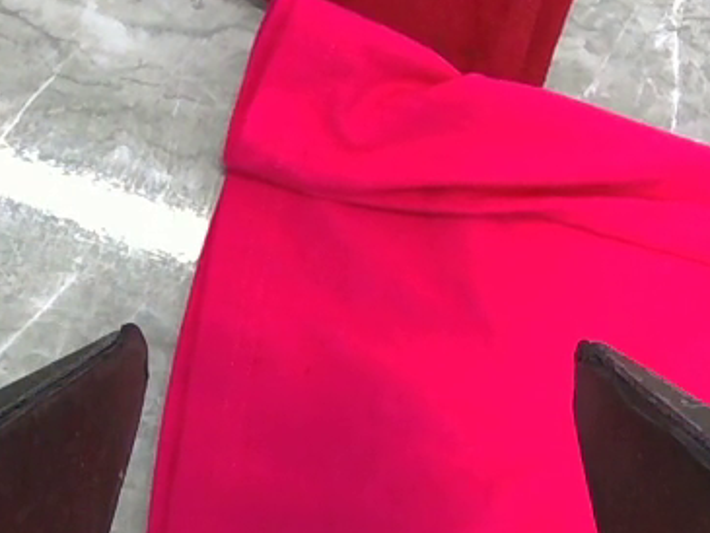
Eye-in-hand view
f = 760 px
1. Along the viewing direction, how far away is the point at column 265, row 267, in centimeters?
28.3 centimeters
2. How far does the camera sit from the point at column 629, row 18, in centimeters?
33.6 centimeters
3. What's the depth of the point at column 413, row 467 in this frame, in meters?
0.298 meters
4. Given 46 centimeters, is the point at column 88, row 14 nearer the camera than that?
Yep
